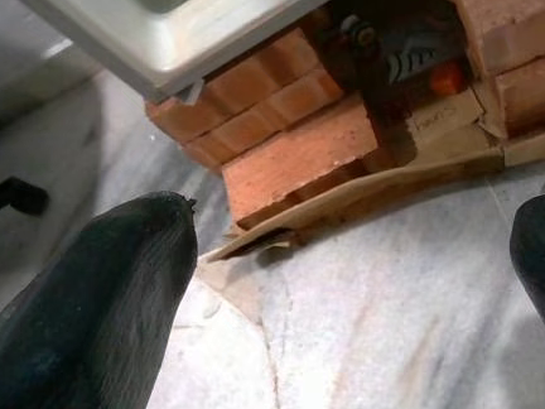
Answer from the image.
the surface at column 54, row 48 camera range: 99.9 centimetres
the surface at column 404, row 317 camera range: 56.0 centimetres
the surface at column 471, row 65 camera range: 61.4 centimetres
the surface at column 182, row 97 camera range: 57.0 centimetres
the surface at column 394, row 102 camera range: 66.0 centimetres
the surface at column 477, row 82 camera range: 60.3 centimetres
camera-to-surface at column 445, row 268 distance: 55.5 centimetres
